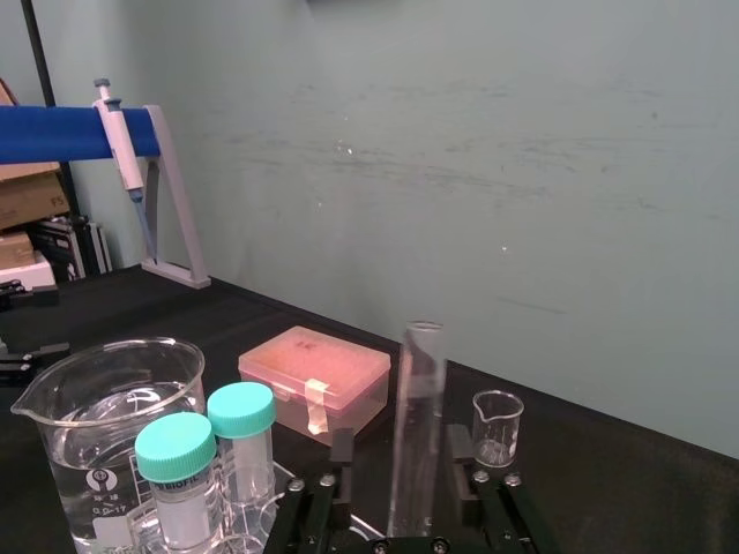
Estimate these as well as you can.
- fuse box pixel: not in this picture
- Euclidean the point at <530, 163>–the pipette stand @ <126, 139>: 0.574 m
